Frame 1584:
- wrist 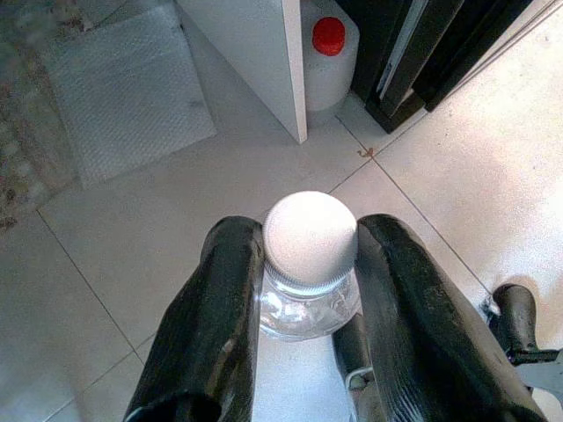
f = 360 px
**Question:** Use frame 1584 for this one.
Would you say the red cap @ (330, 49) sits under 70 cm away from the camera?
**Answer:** yes

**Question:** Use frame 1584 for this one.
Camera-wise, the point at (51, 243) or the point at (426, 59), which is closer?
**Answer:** That would be the point at (426, 59).

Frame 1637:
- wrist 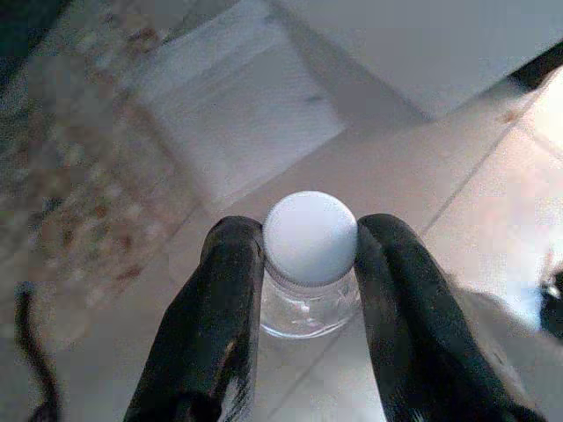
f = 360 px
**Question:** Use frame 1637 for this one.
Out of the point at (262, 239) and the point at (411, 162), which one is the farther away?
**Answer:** The point at (411, 162) sits farther back.

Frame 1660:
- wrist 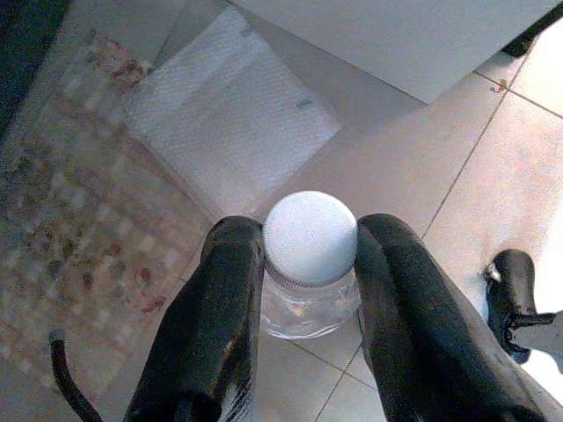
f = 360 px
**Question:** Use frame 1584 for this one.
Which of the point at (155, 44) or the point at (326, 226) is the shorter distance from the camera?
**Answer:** The point at (326, 226), it seems.

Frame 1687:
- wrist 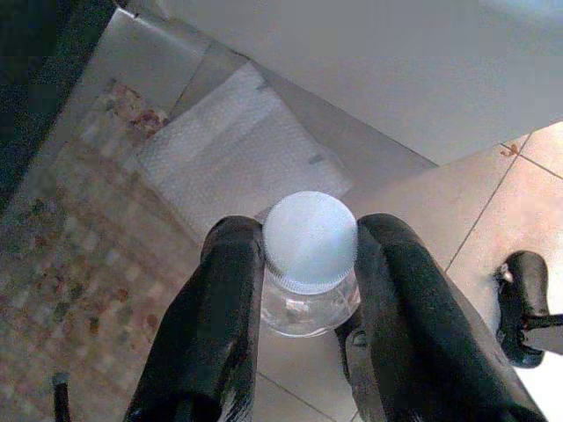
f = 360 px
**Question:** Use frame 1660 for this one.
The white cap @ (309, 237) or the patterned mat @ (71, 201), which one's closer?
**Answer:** The white cap.

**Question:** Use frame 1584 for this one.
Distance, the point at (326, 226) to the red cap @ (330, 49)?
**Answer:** Looks like 42.2 cm.

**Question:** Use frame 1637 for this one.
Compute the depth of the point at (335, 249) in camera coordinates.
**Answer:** Somewhere near 9.4 cm.

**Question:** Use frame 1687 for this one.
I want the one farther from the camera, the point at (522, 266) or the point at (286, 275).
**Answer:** My answer is the point at (522, 266).

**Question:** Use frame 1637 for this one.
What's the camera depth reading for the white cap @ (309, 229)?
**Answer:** The camera is 9.6 cm from the white cap @ (309, 229).

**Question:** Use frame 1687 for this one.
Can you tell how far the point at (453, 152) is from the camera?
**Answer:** It's 54.1 cm away.

